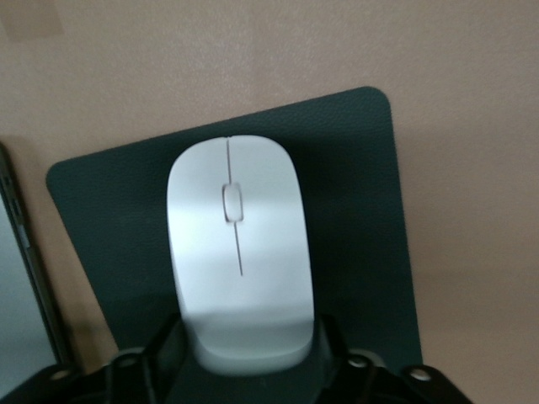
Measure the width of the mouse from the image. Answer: about 5.7 cm
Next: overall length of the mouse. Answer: about 10.5 cm
